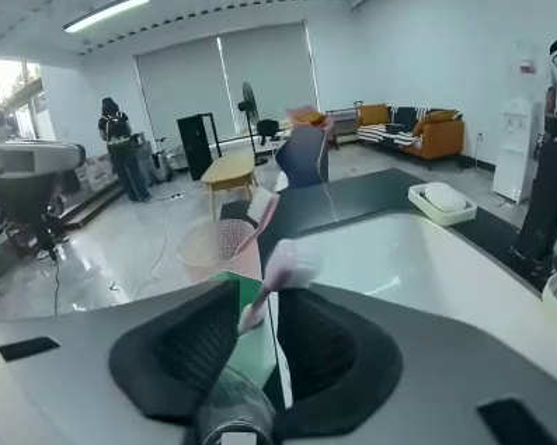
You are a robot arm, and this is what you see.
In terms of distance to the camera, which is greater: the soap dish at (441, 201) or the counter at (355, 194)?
counter
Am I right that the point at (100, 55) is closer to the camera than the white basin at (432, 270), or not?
no
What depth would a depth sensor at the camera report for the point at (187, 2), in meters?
1.96
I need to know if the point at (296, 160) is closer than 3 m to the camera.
yes
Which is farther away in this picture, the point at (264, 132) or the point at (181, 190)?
point at (264, 132)
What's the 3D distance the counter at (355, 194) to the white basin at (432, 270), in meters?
0.22
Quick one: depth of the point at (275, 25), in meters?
2.87
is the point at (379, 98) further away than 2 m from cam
yes
